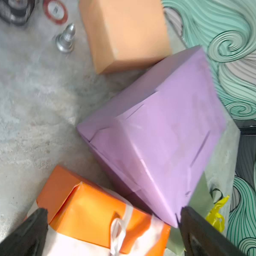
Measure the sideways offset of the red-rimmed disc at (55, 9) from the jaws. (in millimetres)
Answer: 101 millimetres to the left
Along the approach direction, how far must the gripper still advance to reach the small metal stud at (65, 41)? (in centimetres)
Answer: About 20.1 centimetres
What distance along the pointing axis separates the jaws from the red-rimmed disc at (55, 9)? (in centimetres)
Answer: About 24.5 centimetres
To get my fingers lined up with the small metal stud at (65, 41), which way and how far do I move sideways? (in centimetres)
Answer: 7.6 centimetres to the left
